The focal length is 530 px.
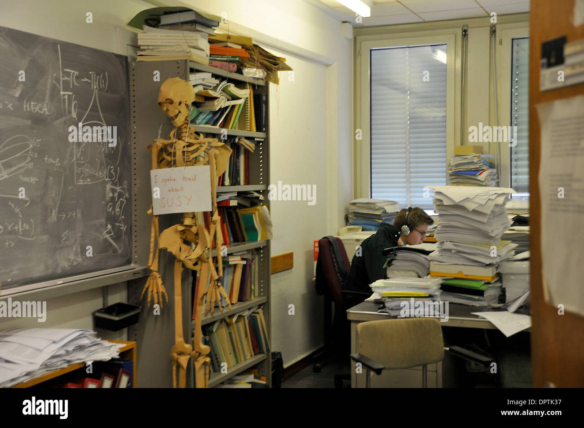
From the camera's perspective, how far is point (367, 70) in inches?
222

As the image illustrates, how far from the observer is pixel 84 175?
8.16ft

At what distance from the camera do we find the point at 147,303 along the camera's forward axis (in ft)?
8.87

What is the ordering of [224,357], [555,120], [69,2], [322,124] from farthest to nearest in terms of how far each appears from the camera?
1. [322,124]
2. [224,357]
3. [69,2]
4. [555,120]

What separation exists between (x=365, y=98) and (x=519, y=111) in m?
1.55

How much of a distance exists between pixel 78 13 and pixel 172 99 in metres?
0.61

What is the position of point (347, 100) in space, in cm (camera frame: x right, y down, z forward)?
(59, -119, 551)

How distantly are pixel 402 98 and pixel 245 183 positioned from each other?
9.72 feet

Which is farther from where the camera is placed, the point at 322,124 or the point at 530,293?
the point at 322,124

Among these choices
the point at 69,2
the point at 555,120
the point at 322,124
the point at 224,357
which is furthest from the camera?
the point at 322,124

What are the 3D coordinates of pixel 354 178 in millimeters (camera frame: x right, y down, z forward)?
(684, -382, 5734)

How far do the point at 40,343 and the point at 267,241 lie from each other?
1.54 meters

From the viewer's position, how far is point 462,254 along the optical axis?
111 inches

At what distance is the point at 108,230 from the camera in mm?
2609

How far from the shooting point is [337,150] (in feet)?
17.1

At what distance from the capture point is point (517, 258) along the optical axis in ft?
9.25

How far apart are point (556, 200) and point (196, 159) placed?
1.99 m

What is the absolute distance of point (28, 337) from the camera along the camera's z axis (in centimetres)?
203

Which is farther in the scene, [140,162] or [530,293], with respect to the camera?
[140,162]

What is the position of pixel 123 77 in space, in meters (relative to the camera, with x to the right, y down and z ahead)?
(-0.86, -0.69, 2.68)

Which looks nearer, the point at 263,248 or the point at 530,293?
the point at 530,293

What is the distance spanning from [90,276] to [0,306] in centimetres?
46

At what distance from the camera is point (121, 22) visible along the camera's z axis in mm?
2697
